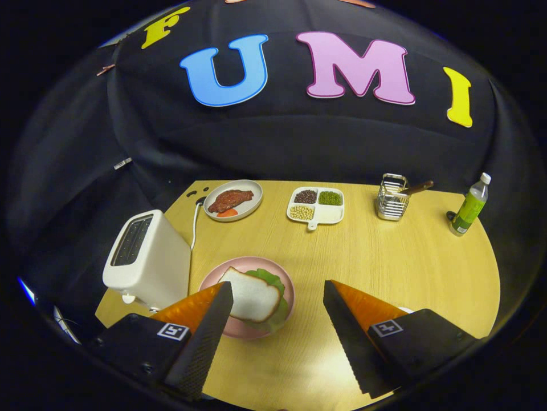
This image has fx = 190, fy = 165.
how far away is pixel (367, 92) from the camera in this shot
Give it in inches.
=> 15.3 in from the camera.
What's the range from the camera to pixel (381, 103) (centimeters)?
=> Roughly 39.8 cm from the viewpoint.
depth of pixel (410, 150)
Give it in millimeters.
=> Looks like 469 mm.
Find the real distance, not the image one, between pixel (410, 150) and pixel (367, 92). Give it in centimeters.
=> Roughly 25.9 cm in a straight line.
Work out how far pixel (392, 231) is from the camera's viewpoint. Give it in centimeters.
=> 39.9 cm.
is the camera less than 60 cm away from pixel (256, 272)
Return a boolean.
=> True
